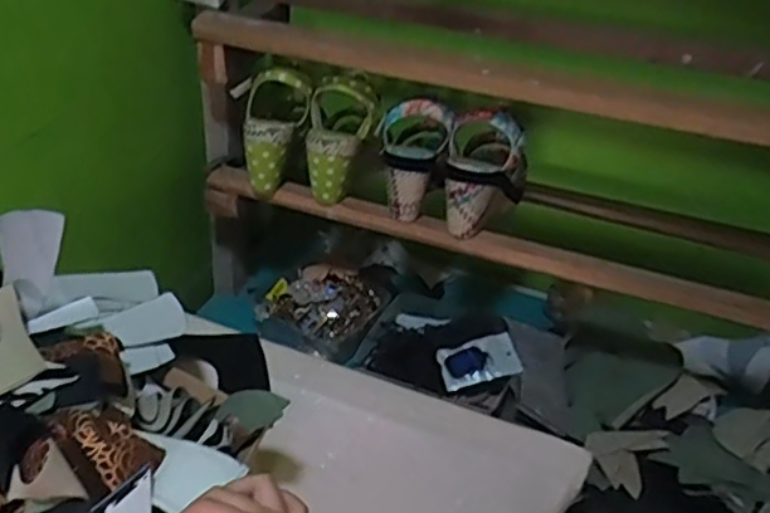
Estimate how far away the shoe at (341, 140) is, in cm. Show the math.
Edges: (363, 83), (316, 200)
Physical span across the view ≈ 15.1 cm
Apparent span = √((363 − 316)² + (200 − 83)²) = 126 px
Focal length ≈ 750 px
Depth = focal length × physical span ÷ apparent span = 750 × 15.1 ÷ 126 = 89.9 cm
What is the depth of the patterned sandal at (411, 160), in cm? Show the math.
Edges: (439, 101), (395, 218)
Physical span across the view ≈ 14.4 cm
Apparent span = √((439 − 395)² + (218 − 101)²) = 125 px
Depth = focal length × physical span ÷ apparent span = 750 × 14.4 ÷ 125 = 86.4 cm
